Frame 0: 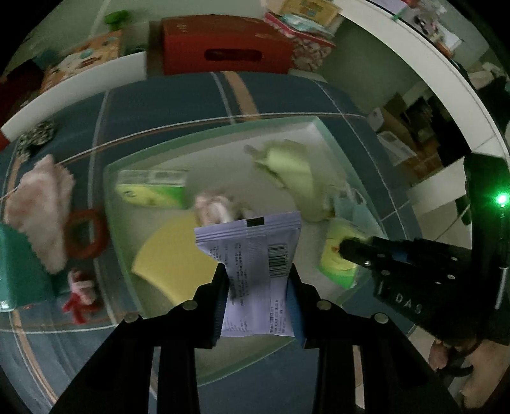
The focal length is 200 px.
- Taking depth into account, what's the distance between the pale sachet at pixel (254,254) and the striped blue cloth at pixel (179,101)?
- 0.264 m
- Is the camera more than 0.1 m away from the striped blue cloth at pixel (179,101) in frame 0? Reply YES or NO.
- YES
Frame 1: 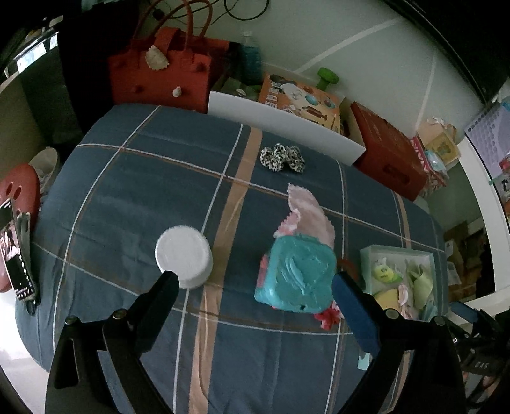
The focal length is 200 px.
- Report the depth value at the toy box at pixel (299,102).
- 0.448 m
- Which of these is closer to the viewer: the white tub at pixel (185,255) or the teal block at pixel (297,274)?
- the white tub
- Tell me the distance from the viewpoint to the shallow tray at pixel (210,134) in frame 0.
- 0.204 m
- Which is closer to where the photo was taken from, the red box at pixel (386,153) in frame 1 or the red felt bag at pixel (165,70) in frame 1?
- the red felt bag
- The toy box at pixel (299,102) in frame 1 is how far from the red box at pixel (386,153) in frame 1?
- 0.301 m
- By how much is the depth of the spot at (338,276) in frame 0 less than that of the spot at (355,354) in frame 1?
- 0.061 m
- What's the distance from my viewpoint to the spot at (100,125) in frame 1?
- 0.293 m
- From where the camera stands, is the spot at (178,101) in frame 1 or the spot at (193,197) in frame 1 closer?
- the spot at (193,197) in frame 1
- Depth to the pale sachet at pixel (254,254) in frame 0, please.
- 0.107 m
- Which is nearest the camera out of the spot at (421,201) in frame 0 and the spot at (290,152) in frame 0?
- the spot at (290,152) in frame 0
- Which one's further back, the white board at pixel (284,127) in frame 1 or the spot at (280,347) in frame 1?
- the white board at pixel (284,127) in frame 1
